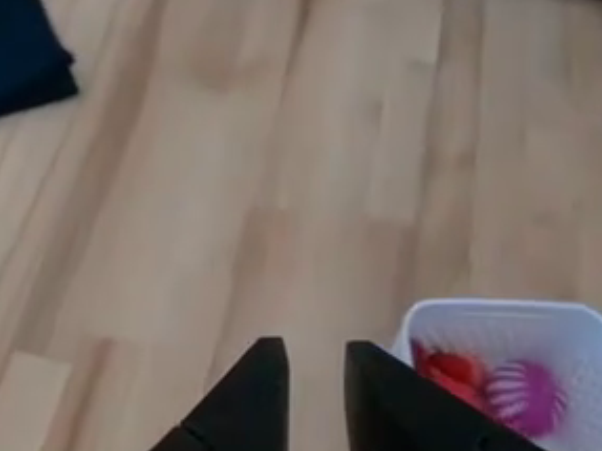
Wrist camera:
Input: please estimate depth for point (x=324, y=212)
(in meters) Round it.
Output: 0.57 m.
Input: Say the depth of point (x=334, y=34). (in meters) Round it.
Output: 0.67 m.
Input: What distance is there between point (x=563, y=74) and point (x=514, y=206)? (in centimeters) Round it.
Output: 19 cm.
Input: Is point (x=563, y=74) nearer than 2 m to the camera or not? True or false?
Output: True.
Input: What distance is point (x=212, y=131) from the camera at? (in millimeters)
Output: 583 mm.
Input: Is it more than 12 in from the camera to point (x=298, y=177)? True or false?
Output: True.
